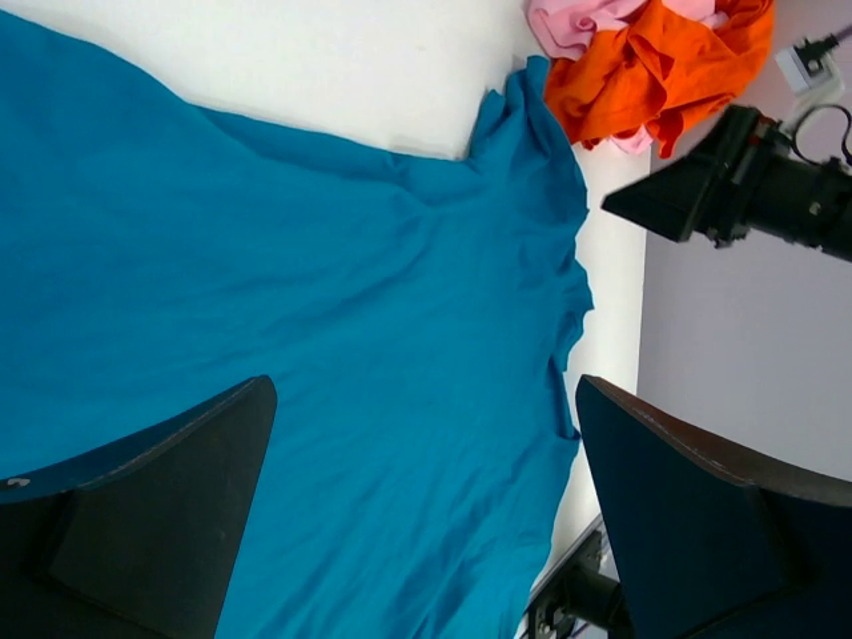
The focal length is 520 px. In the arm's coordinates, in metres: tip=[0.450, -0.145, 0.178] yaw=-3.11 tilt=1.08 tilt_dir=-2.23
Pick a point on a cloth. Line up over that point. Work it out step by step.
Cloth: pixel (191, 249)
Where the gripper would land: (178, 336)
Gap right in the image ≈ 0.008 m
Gap up in the image ≈ 0.042 m
Image right, in the arm's axes = (cos(yaw), sin(yaw)) = (cos(-3.11), sin(-3.11)) = (-1.000, -0.032)
Image up, in the arm's axes = (-sin(yaw), cos(yaw)) = (0.032, -1.000)
Move = gap right × image right + gap up × image up = 0.008 × (-1.000, -0.032) + 0.042 × (0.032, -1.000) = (-0.007, -0.042) m
New position = tip + move = (0.450, -0.145) + (-0.007, -0.042) = (0.443, -0.187) m
Distance to move = √((-0.007)² + (-0.042)²) = 0.043 m
Already lined up (within 0.02 m)? 0.043 ≥ 0.02, so no
